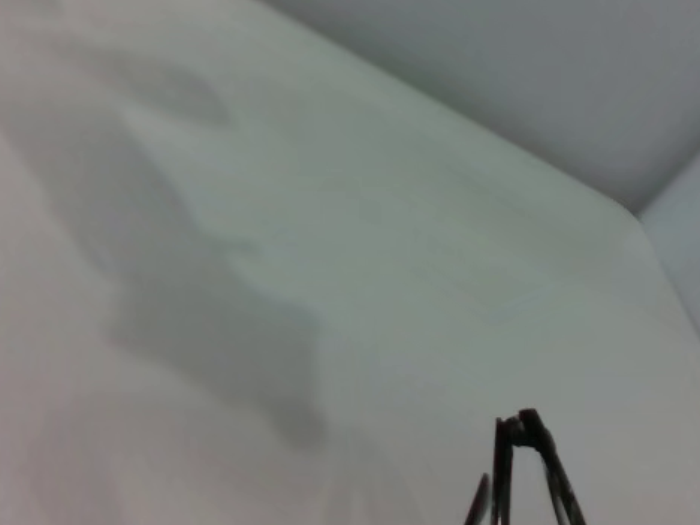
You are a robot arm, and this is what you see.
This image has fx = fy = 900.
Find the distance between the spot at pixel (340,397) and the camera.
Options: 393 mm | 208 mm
393 mm
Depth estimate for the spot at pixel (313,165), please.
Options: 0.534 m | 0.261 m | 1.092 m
0.534 m
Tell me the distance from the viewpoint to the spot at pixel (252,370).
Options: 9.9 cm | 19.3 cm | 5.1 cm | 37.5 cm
37.5 cm
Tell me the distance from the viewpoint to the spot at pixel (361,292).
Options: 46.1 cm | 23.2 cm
46.1 cm
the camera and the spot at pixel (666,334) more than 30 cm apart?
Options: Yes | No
Yes
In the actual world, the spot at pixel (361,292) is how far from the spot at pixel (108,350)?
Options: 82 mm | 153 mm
153 mm
